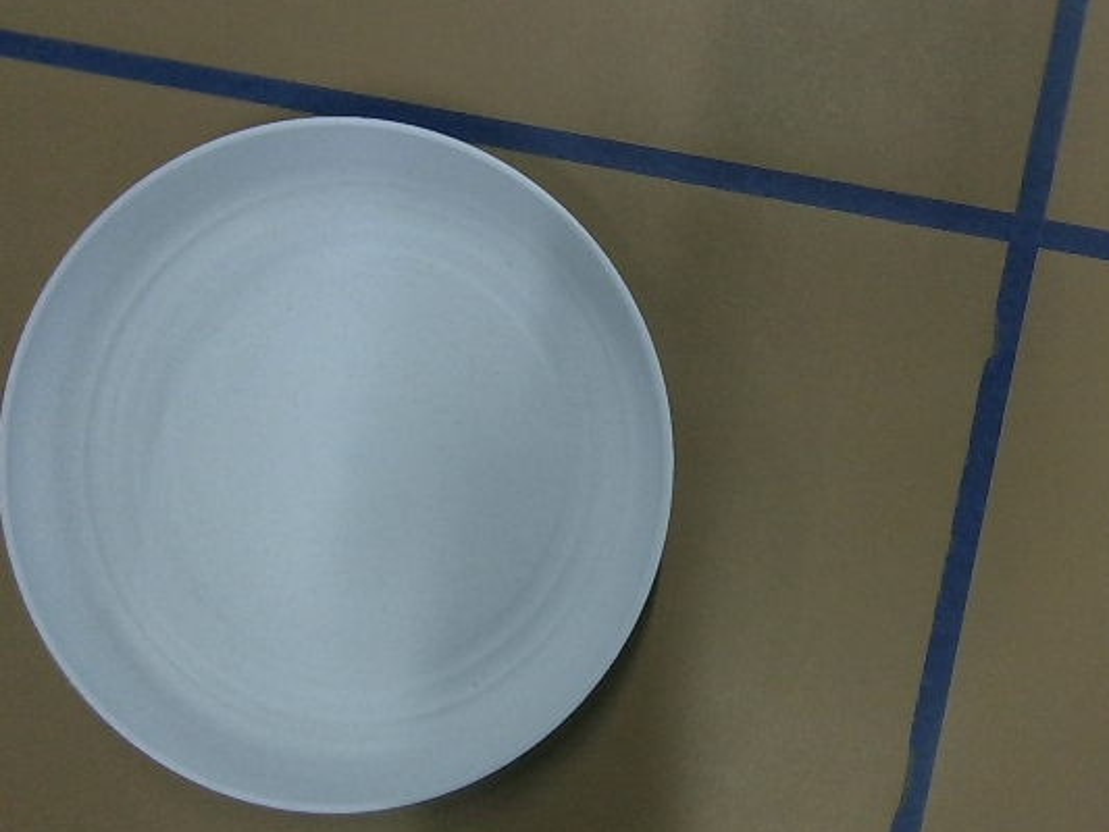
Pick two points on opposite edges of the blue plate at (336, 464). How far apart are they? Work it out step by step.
Physical size ≈ 22.7 cm
Edge pixels: (337, 119), (337, 812)
Apparent size = 812 − 119 = 693 px
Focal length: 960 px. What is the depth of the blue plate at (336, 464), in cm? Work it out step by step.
Distance from the camera = focal length × physical size ÷ apparent size = 960 × 22.7 ÷ 693 = 31.4 cm
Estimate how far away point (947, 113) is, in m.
0.333
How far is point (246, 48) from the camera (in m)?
0.348
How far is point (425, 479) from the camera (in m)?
0.336
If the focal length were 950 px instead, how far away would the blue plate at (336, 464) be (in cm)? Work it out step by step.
Distance from the camera = focal length × physical size ÷ apparent size = 950 × 22.7 ÷ 693 = 31.1 cm
